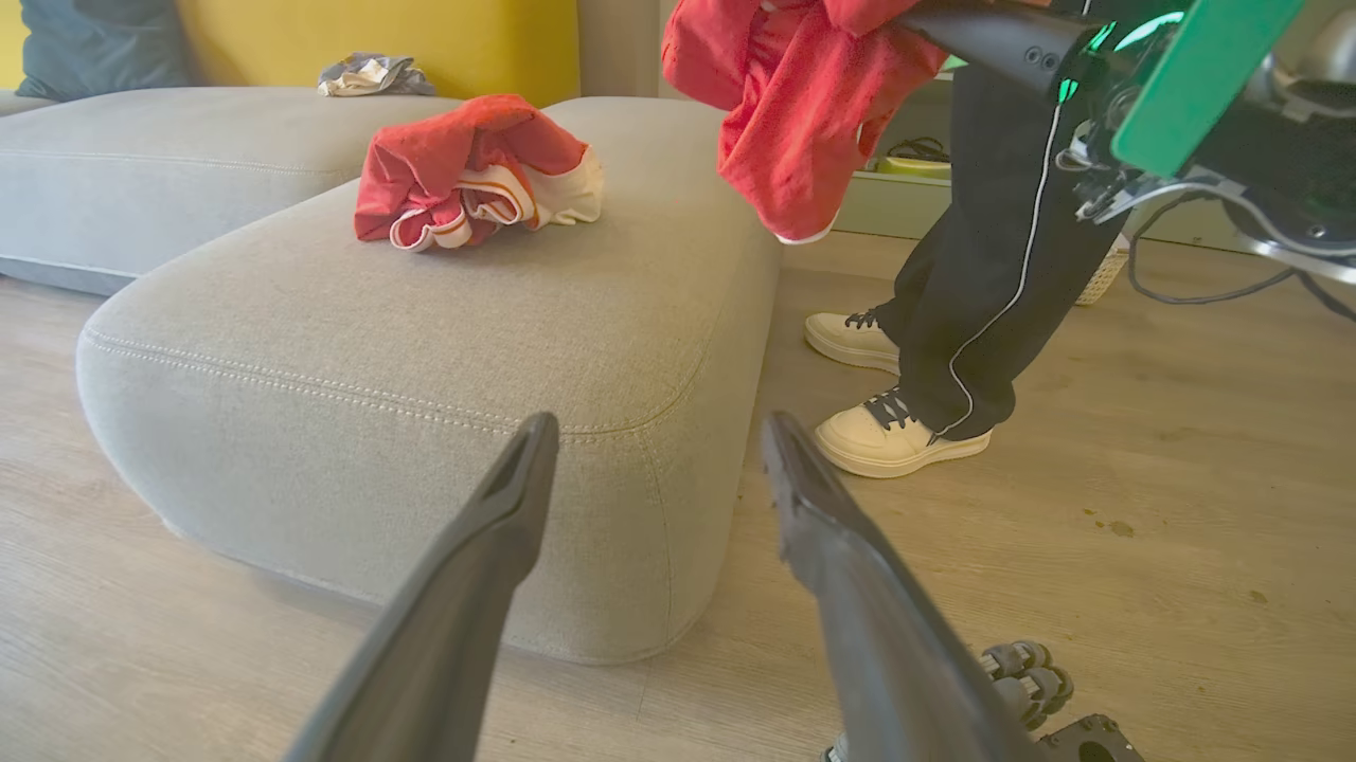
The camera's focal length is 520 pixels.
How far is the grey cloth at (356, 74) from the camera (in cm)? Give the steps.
Real size ~ 19.4 cm
Edge pixels: (320, 74), (424, 74)
Apparent size = 424 - 320 = 104 px
Distance = focal length * real size / apparent size = 520 * 19.4 / 104 = 97.0 cm
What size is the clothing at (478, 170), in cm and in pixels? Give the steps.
Real size ~ 19.5 cm
Edge pixels: (358, 194), (590, 148)
Apparent size = sqrt((590 - 358)**2 + (194 - 148)**2) = 237 px
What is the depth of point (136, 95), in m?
1.042
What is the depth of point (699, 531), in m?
0.382
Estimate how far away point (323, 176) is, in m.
0.743
